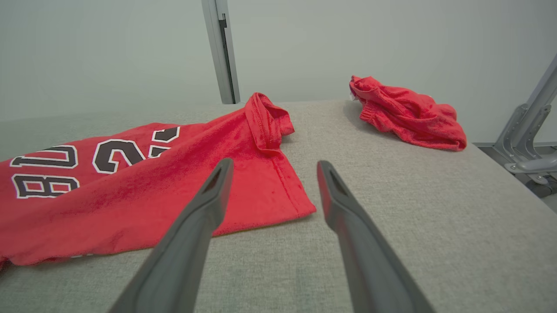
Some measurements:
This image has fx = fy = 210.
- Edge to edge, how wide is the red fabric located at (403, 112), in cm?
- I'd say 6.5cm.
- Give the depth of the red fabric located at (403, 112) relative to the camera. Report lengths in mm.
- 284mm from the camera.
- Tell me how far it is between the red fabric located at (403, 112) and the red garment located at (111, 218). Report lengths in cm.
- My estimate is 35.2cm.
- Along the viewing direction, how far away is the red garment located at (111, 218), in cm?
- Looks like 18.7cm.
